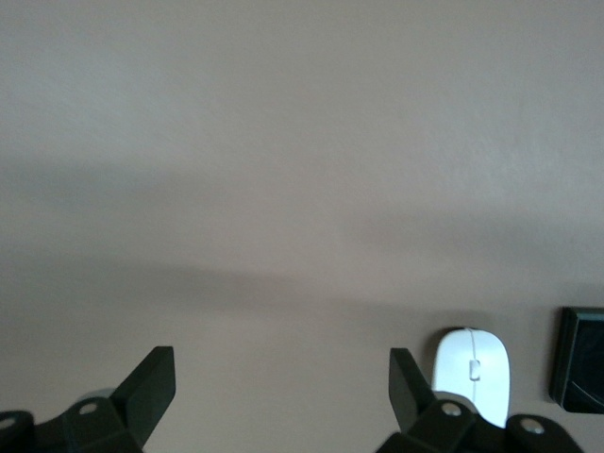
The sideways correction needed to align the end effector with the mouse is 0.137 meters right.
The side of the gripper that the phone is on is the right.
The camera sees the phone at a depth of 0.282 meters.
